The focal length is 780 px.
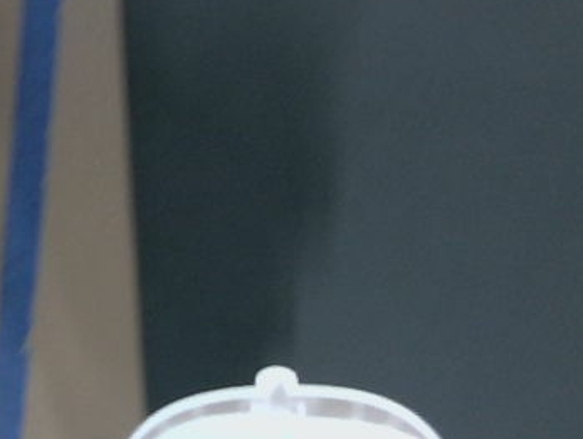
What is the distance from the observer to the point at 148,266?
20.9cm

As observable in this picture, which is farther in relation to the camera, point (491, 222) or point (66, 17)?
point (491, 222)

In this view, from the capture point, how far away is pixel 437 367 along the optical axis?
225 mm

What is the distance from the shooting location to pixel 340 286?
0.217 meters

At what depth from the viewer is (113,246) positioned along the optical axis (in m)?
0.207

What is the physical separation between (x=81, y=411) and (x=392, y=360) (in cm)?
8.8

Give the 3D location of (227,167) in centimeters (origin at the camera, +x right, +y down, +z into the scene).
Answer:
(-1.7, -1.4, 20.7)

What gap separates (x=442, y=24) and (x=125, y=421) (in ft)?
0.452

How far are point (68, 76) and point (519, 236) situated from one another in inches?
5.07

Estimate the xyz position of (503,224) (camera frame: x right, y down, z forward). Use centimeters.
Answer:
(5.8, 0.1, 21.9)

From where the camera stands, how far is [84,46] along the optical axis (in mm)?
196

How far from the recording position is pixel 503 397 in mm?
229

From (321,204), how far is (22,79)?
0.085 meters

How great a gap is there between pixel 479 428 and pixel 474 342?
0.086 ft

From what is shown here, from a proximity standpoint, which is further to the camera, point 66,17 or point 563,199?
point 563,199

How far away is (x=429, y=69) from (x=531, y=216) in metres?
0.049

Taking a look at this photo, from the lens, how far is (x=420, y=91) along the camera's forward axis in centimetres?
20.9

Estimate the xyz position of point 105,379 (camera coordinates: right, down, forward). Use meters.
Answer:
(-0.052, 0.044, 0.213)

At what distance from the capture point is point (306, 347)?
21.9cm

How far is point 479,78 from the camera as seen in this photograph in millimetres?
210
